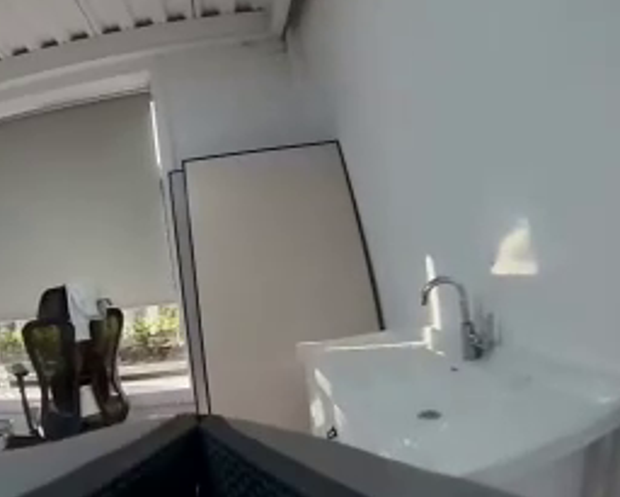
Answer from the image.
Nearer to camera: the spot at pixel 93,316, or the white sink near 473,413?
Of the two, the spot at pixel 93,316 and the white sink near 473,413, the one nearest the camera is the white sink near 473,413.
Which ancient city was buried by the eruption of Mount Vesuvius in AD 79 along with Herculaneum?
Pompeii was buried by that eruption.
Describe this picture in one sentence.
A tilted view of a bright room shows a white sink with a curved metal tap, a pale dark-edged panel against the wall, and a dark office chair near a window with a blind partly lowered.
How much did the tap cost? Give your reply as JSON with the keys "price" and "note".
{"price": null, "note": "The photo doesn't show what the tap cost, so I can't tell."}
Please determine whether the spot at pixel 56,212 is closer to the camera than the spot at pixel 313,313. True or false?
false
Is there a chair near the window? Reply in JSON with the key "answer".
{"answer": "yes"}
